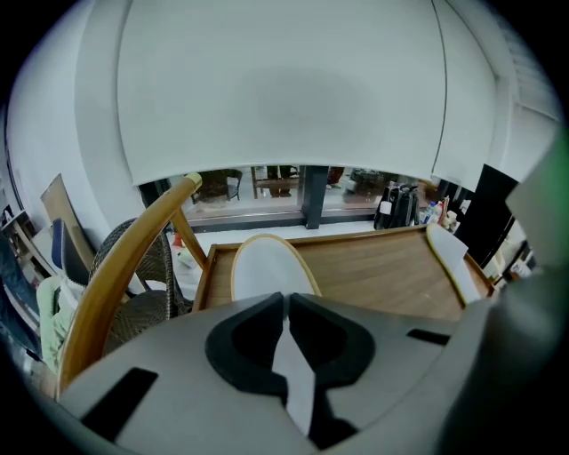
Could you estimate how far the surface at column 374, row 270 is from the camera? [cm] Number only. 21.2
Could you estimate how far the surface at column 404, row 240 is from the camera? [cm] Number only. 26.8
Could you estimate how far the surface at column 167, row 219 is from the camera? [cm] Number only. 12.7
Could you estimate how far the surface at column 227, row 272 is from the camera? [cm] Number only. 20.8
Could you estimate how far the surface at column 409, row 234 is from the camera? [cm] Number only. 28.4
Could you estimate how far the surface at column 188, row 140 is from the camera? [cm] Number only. 38.8
